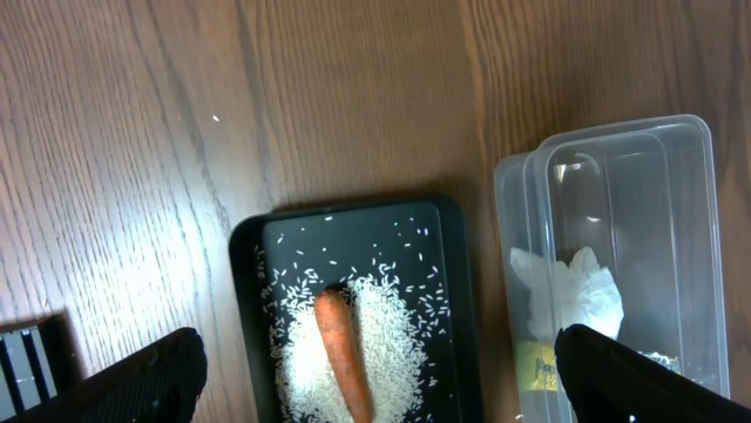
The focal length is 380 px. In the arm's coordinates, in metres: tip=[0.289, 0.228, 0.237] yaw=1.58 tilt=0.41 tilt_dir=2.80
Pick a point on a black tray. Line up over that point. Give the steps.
Black tray: pixel (366, 233)
Spot straight below the gripper: (337, 229)
Error right in the image ≈ 0.026 m
Error up in the image ≈ -0.003 m
Image right, in the arm's axes = (cos(yaw), sin(yaw)) = (cos(1.58), sin(1.58)) = (-0.009, 1.000)
Image up, in the arm's axes = (-sin(yaw), cos(yaw)) = (-1.000, -0.009)
Move = error right * image right + error up * image up = 0.026 * (-0.009, 1.000) + (-0.003) * (-1.000, -0.009) = (0.003, 0.026) m
New position = tip + move = (0.289, 0.228) + (0.003, 0.026) = (0.292, 0.254) m
Length of the move = sqrt(0.003^2 + 0.026^2) = 0.026 m
Lined up already (within 0.02 m)? 0.026 >= 0.02, so no
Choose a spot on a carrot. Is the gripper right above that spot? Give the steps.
Carrot: pixel (332, 315)
Spot straight below the gripper: (337, 229)
Error right in the image ≈ -0.005 m
Error up in the image ≈ -0.069 m
Image right, in the arm's axes = (cos(yaw), sin(yaw)) = (cos(1.58), sin(1.58)) = (-0.009, 1.000)
Image up, in the arm's axes = (-sin(yaw), cos(yaw)) = (-1.000, -0.009)
Move = error right * image right + error up * image up = -0.005 * (-0.009, 1.000) + (-0.069) * (-1.000, -0.009) = (0.069, -0.004) m
New position = tip + move = (0.289, 0.228) + (0.069, -0.004) = (0.358, 0.224) m
Length of the move = sqrt(0.069^2 + (-0.004)^2) = 0.069 m
Lined up (within 0.02 m)? 0.069 >= 0.02, so no
